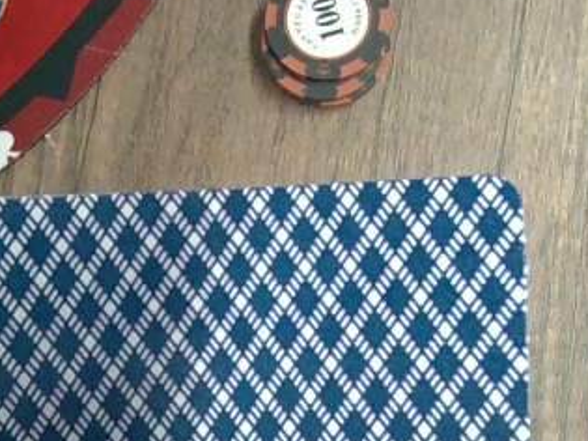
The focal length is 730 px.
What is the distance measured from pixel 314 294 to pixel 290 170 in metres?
0.186

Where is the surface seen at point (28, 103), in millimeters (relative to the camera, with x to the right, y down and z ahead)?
(-93, -41, 251)

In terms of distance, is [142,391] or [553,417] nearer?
[142,391]

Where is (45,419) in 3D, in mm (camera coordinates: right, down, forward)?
(-22, 18, 62)

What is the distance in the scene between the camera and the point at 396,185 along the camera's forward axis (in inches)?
2.67

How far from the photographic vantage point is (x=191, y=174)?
250mm

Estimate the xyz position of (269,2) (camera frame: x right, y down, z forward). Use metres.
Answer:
(-0.009, -0.070, 0.243)

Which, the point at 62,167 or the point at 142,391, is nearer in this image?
the point at 142,391

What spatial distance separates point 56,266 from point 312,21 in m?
0.192

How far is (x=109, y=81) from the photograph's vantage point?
254 mm

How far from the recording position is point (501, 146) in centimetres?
25.1

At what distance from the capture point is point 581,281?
0.809 feet

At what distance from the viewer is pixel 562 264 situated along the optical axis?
0.247 metres

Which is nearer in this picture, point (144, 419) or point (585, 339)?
point (144, 419)

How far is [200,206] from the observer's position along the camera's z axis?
0.067 m

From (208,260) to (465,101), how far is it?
0.661 feet

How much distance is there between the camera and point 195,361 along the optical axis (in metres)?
0.064

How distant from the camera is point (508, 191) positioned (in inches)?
2.68

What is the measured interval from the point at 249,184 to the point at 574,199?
0.345 feet

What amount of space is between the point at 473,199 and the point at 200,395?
0.098ft

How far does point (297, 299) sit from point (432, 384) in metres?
0.014
